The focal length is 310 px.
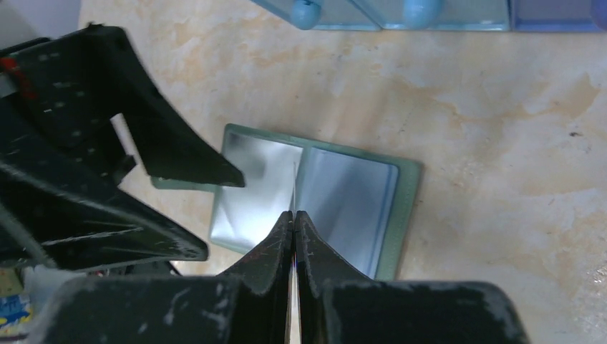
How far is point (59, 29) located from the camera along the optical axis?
0.532 metres

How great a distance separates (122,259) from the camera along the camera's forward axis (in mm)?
166

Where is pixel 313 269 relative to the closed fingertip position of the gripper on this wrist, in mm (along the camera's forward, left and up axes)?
(-69, -7, -4)

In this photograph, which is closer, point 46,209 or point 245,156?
point 46,209

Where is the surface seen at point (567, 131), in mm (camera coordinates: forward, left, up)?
(149, -129, 21)

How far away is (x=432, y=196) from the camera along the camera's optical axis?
18.7 centimetres

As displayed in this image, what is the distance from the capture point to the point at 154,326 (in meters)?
0.030

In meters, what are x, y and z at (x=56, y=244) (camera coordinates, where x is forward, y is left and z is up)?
(0.155, 0.125, -0.035)

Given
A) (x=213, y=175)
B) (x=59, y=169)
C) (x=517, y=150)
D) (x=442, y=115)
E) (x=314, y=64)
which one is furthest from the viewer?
(x=314, y=64)

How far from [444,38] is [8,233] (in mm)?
252

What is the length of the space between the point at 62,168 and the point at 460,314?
0.165 m

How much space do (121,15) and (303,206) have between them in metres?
0.409

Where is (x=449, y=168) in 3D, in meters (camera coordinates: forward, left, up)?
(0.181, -0.086, 0.003)

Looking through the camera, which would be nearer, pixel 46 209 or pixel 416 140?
pixel 46 209

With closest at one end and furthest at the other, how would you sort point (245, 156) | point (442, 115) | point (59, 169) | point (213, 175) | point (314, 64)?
point (59, 169) → point (442, 115) → point (213, 175) → point (314, 64) → point (245, 156)

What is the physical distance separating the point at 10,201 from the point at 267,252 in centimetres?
12.7

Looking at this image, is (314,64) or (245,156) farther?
(245,156)

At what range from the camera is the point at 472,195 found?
0.571ft

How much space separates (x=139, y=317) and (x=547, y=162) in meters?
0.187

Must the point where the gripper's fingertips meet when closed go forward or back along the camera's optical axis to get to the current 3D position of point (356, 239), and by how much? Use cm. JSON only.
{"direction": "forward", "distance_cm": 5.9}

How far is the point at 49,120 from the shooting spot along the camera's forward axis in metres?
0.156

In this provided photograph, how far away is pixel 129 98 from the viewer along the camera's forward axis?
188mm

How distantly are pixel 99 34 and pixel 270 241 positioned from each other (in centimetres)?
15.8

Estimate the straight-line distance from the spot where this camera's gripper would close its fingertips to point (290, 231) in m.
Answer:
0.036

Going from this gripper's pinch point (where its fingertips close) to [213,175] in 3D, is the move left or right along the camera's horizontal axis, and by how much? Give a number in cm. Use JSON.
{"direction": "left", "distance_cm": 5.8}

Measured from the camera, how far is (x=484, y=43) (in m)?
0.170

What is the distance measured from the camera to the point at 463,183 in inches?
6.95
